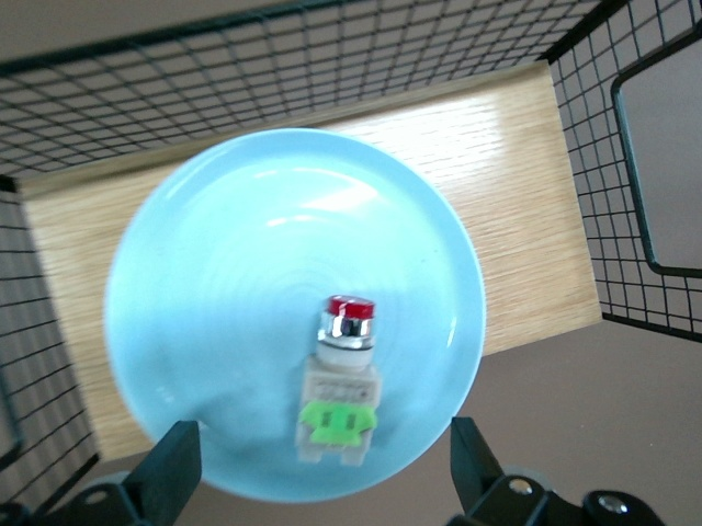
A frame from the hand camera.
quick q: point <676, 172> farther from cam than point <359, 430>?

yes

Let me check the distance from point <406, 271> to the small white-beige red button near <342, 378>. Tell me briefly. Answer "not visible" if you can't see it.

About 0.067 m, straight-line.

